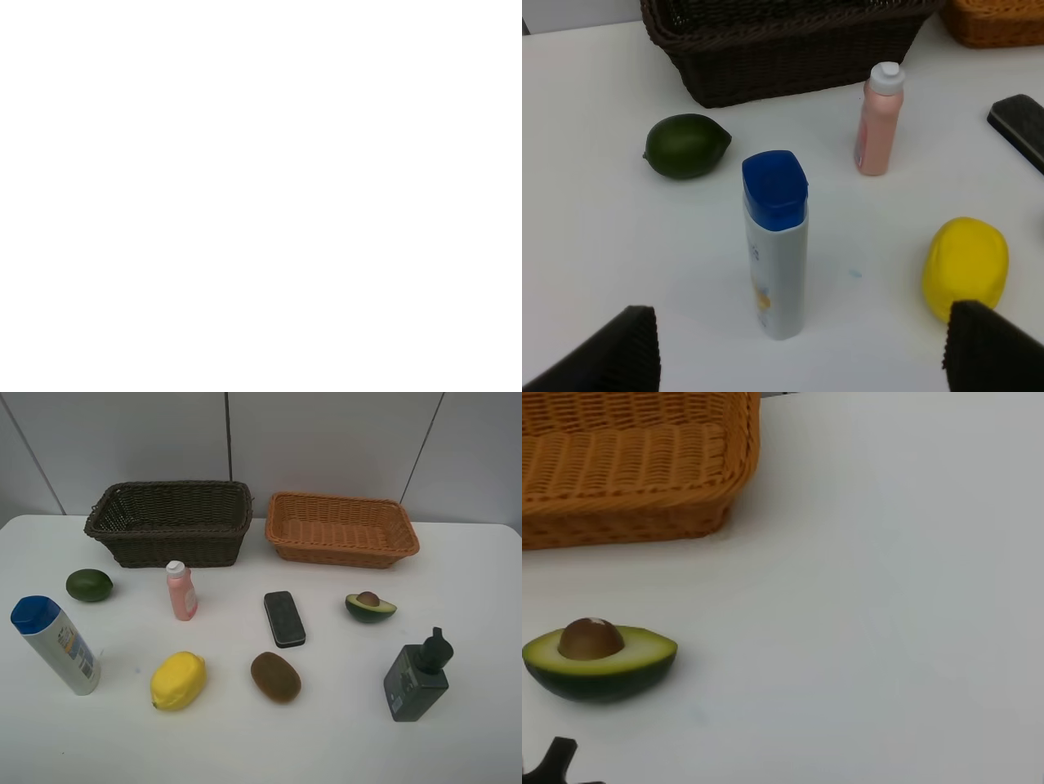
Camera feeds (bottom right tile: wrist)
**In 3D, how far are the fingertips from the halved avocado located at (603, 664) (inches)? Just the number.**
12.8

